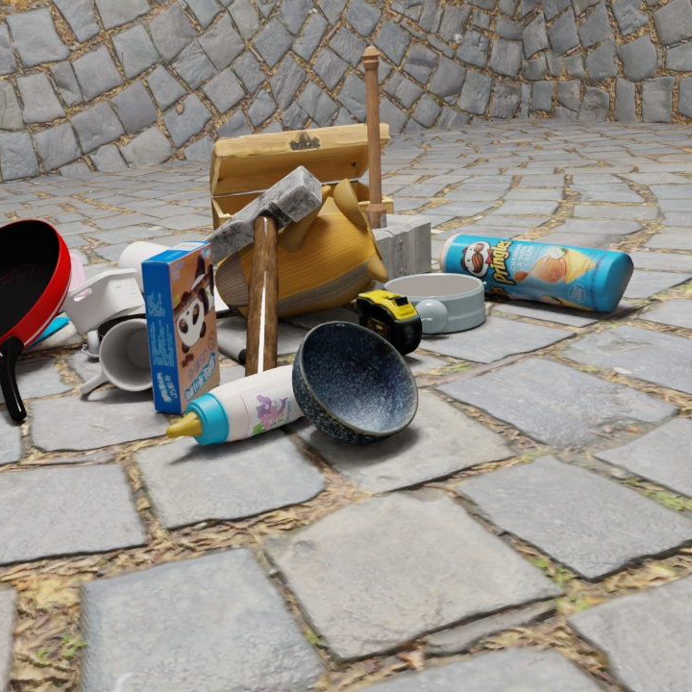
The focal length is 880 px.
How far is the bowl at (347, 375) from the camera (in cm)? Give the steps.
Opposite edges: (291, 383), (416, 383)
Physical size across the line of sight ≈ 10.7 cm
Apparent size = 416 - 291 = 125 px
Distance from the camera = focal length * physical size / apparent size = 880 * 10.7 / 125 = 75.3 cm
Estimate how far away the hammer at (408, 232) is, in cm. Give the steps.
Opposite edges: (364, 51), (430, 269)
Physical size across the line of sight ≈ 31.1 cm
Apparent size = sqrt((430 - 364)^2 + (269 - 51)^2) = 228 px
Distance from the camera = focal length * physical size / apparent size = 880 * 31.1 / 228 = 120.0 cm
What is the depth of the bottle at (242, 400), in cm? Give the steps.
Opposite edges: (166, 435), (293, 390)
Physical size across the line of sight ≈ 11.8 cm
Apparent size = sqrt((293 - 166)^2 + (435 - 390)^2) = 135 px
Distance from the camera = focal length * physical size / apparent size = 880 * 11.8 / 135 = 76.9 cm
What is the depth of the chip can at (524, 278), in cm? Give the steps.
Opposite edges: (440, 259), (628, 284)
Physical size across the line of sight ≈ 23.5 cm
Apparent size = sqrt((628 - 440)^2 + (284 - 259)^2) = 190 px
Distance from the camera = focal length * physical size / apparent size = 880 * 23.5 / 190 = 108.8 cm
